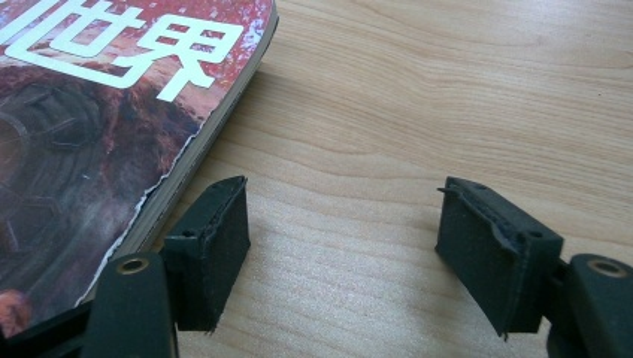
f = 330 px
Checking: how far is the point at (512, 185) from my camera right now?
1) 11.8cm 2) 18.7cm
1
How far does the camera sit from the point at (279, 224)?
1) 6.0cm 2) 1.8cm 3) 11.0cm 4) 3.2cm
3
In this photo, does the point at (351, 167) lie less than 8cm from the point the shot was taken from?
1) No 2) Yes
1
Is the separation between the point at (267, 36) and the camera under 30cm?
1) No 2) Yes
2
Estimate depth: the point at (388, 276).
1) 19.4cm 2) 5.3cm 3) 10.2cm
3
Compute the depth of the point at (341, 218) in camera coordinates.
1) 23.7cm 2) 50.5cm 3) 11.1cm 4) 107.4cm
3
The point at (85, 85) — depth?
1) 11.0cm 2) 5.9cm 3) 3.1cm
1
